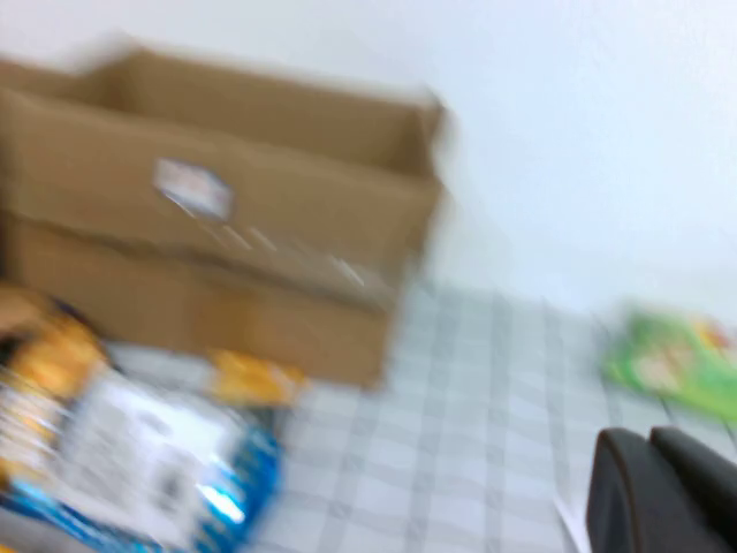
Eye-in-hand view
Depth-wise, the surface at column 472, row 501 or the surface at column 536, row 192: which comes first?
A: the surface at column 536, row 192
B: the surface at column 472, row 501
B
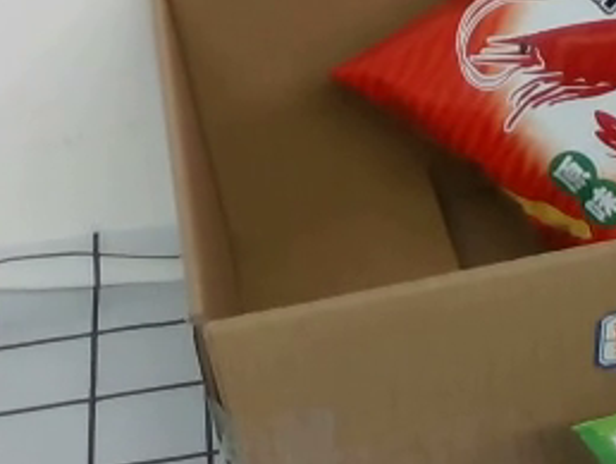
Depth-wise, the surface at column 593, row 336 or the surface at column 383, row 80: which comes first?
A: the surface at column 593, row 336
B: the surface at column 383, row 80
A
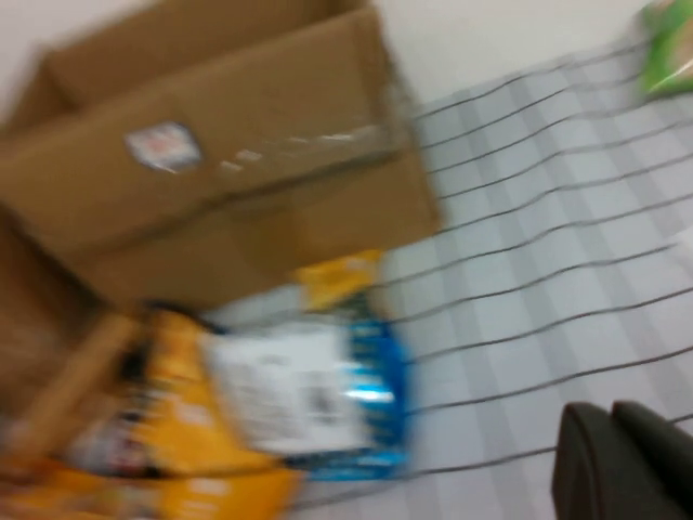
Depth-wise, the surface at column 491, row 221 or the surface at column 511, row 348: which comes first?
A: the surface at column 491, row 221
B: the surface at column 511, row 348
B
